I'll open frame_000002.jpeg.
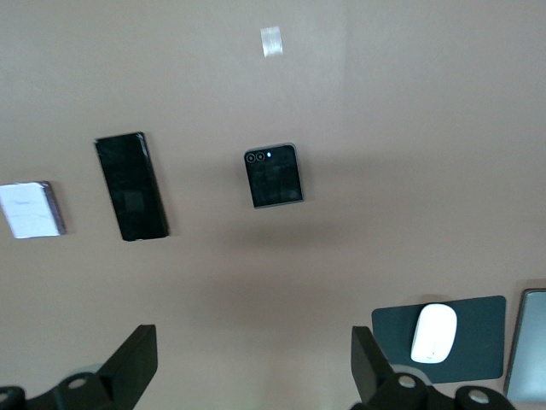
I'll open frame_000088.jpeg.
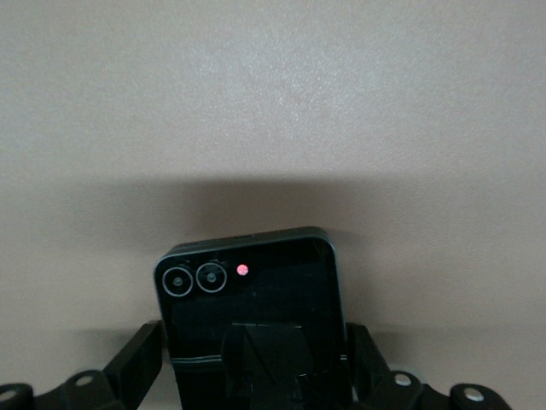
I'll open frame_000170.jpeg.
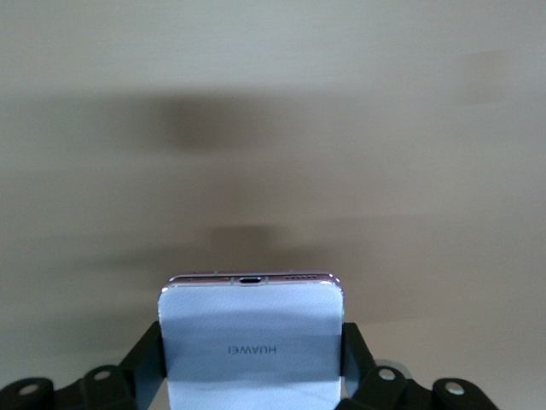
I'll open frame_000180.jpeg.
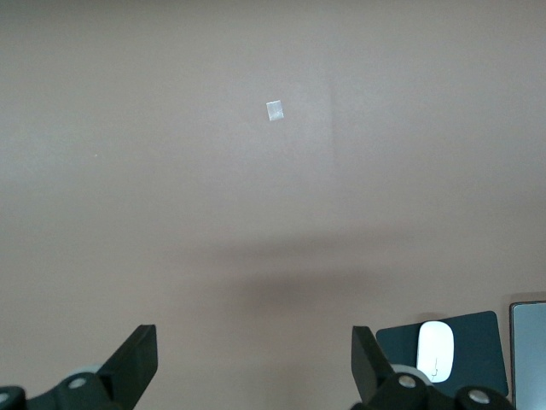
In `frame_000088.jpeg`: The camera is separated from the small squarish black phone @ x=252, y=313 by 5.0 in.
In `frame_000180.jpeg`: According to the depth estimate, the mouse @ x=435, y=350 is 22.0 in from the camera.
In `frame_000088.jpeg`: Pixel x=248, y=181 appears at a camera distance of 5.3 in.
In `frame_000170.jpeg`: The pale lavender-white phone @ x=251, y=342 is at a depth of 5.2 in.
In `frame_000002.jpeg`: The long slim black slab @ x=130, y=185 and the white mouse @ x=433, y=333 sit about 20.2 in from each other.
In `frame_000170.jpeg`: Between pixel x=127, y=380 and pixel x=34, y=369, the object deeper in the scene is pixel x=34, y=369.
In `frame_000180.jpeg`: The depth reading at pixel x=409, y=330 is 22.6 in.
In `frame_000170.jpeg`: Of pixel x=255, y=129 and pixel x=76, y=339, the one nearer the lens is pixel x=255, y=129.
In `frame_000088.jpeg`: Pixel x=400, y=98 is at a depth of 5.1 in.
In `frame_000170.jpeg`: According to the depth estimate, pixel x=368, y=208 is 8.6 in from the camera.
